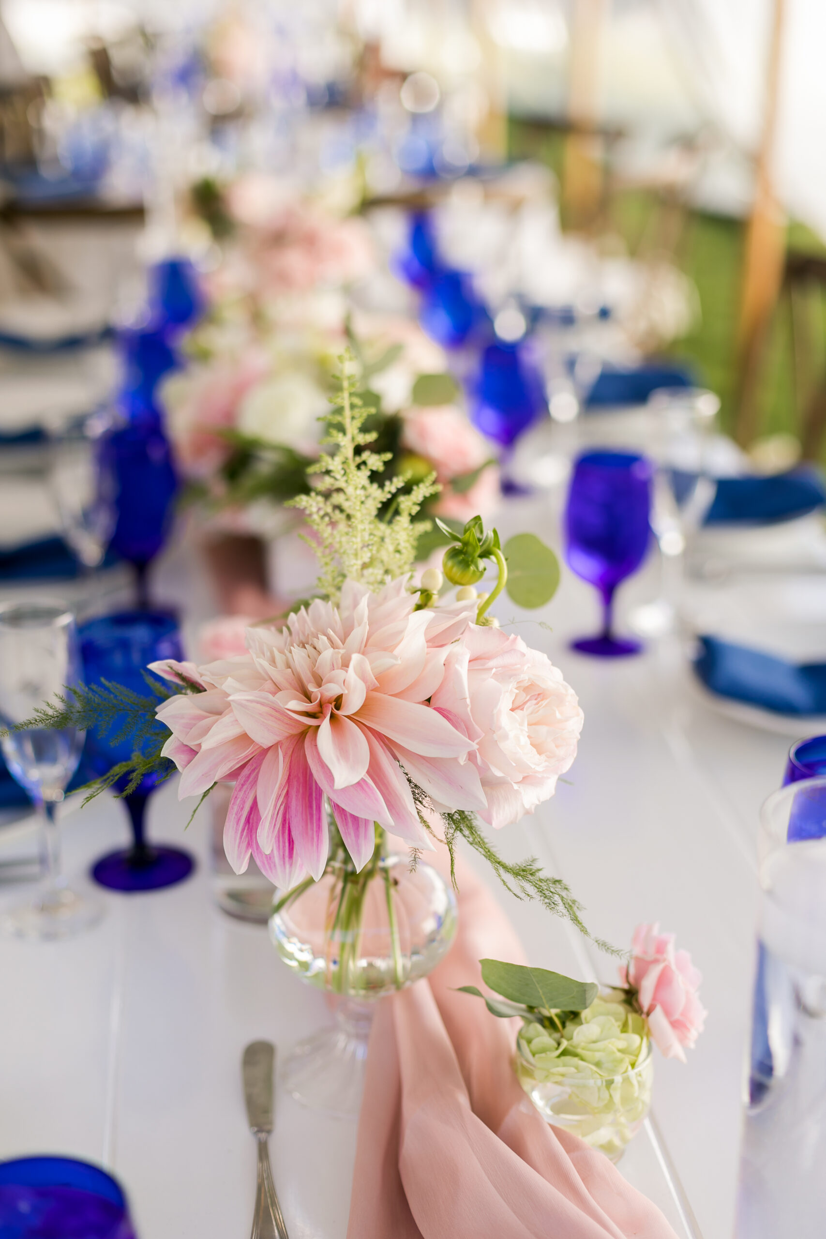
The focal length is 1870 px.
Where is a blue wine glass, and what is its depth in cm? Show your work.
Pixel: (104, 750)
Edge pixels: (124, 611), (139, 888)
Size in the image = √((139 - 124)² + (888 - 611)²) = 277 px
Physical size ≈ 16.0 cm
Depth = focal length · physical size / size in the image = 1870 · 16.0 / 277 = 108.0 cm
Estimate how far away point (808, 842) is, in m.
0.739
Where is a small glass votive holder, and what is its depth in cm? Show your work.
Pixel: (590, 1096)
Edge pixels: (517, 1074), (647, 1114)
Size in the image = √((647 - 517)² + (1114 - 1074)²) = 136 px
Physical size ≈ 6.1 cm
Depth = focal length · physical size / size in the image = 1870 · 6.1 / 136 = 83.9 cm
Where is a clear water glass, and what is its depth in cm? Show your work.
Pixel: (678, 491)
Edge pixels: (658, 635), (690, 387)
Size in the image = √((690 - 658)² + (635 - 387)²) = 250 px
Physical size ≈ 19.1 cm
Depth = focal length · physical size / size in the image = 1870 · 19.1 / 250 = 142.9 cm
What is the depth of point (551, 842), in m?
1.112
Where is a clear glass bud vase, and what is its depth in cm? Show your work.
Pixel: (357, 956)
Edge pixels: (312, 1107), (389, 839)
Size in the image = √((389 - 312)² + (1107 - 839)²) = 279 px
Physical size ≈ 13.4 cm
Depth = focal length · physical size / size in the image = 1870 · 13.4 / 279 = 89.8 cm
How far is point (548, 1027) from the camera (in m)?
0.858
